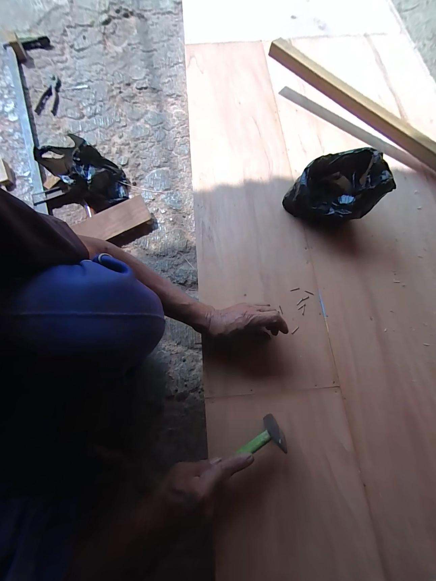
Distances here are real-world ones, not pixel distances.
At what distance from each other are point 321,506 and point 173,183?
825 millimetres

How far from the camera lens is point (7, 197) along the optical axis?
0.222 m

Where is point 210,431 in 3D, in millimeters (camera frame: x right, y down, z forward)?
(-15, 274, 450)

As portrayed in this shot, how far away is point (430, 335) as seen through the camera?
468mm

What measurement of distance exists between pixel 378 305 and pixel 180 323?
44.6 centimetres

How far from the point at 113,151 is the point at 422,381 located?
1023 mm

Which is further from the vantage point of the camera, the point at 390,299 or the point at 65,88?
the point at 65,88

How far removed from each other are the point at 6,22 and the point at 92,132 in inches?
29.46

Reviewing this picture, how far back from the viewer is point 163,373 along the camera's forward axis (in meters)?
0.545

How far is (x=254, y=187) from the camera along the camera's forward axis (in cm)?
58.6

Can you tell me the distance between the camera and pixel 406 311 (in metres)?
0.486

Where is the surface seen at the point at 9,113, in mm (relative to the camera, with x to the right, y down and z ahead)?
(-717, -607, 798)

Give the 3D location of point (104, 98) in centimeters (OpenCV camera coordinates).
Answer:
(-41.1, -69.7, 84.0)

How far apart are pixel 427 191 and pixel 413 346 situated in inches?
15.75

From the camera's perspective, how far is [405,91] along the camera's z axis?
70.8 cm

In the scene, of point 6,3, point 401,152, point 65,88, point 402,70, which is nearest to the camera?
point 401,152

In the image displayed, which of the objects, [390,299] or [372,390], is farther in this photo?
[390,299]

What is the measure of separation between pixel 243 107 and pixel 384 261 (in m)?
0.579

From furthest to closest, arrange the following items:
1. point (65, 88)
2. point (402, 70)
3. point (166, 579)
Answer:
point (65, 88) → point (402, 70) → point (166, 579)

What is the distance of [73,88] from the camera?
0.859m

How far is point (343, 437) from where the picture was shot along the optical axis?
408 mm

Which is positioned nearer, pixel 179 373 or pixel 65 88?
pixel 179 373

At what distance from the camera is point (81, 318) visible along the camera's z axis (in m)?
0.187
